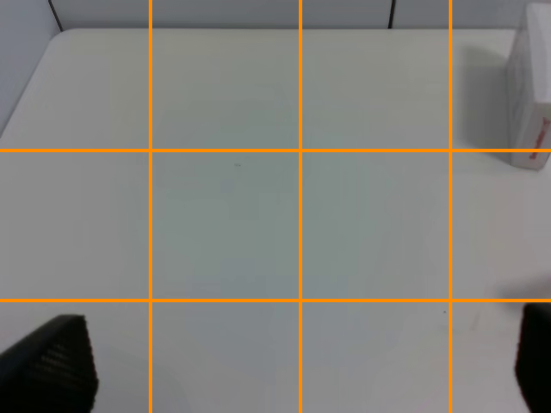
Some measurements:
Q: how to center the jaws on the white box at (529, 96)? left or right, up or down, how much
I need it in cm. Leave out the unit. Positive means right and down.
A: (+25.0, -0.5)
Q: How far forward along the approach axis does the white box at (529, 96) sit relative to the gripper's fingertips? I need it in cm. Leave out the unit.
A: 34.0
